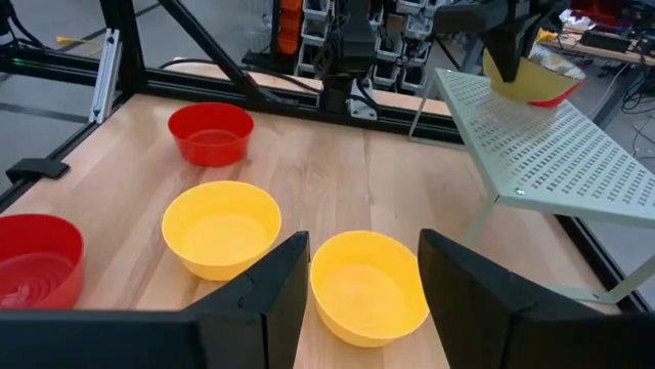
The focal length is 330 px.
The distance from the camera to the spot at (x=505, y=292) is 65 millimetres.
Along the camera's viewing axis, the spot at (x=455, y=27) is 292 millimetres out.
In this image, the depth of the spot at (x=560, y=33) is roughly 2023 millimetres.
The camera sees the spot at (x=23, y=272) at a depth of 313 millimetres.
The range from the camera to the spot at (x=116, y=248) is 350 millimetres.
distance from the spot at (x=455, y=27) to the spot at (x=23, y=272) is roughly 463 millimetres
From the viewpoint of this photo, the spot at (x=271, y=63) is 2502 millimetres away.
